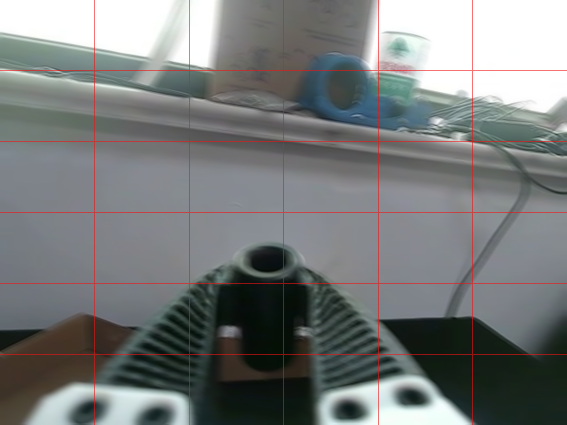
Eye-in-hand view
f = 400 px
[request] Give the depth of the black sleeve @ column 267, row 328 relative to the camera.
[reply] approx. 12.5 cm
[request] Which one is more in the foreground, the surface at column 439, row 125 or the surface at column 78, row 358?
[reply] the surface at column 78, row 358
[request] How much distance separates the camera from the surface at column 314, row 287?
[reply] approx. 12.3 cm
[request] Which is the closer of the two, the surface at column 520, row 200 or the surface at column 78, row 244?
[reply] the surface at column 78, row 244
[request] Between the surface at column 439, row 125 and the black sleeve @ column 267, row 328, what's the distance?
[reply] approx. 50.8 cm
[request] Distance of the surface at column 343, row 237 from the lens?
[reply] approx. 55.3 cm
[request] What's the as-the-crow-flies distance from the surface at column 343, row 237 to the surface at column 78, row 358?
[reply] approx. 34.5 cm
